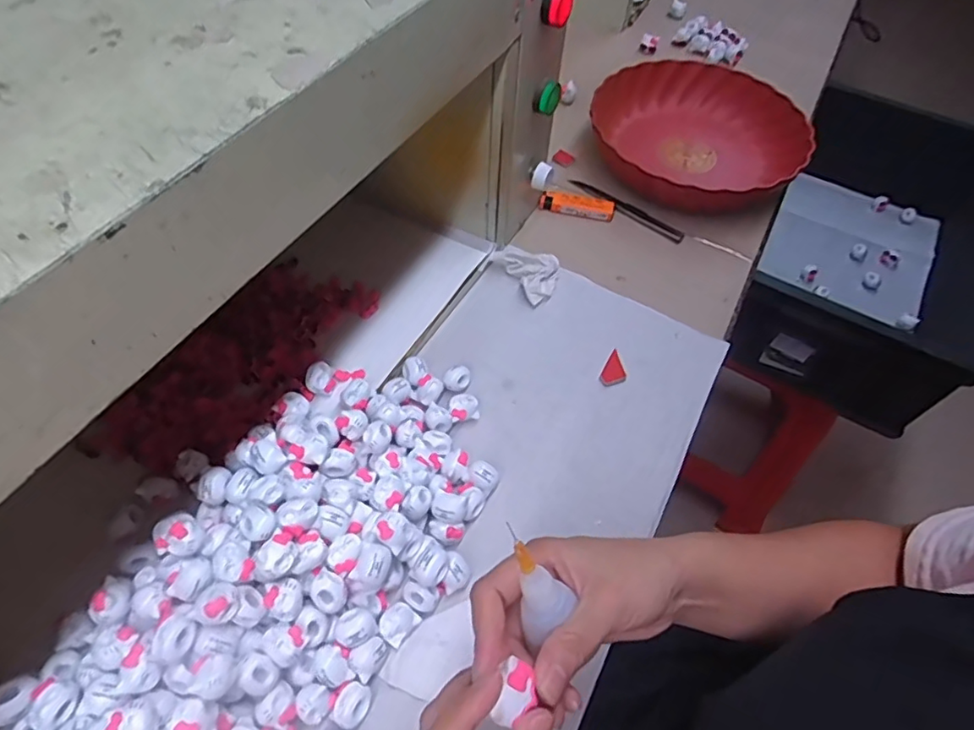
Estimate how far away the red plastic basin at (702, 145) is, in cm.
66.6
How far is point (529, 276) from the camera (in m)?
0.57
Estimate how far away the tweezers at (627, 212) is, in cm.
63.3
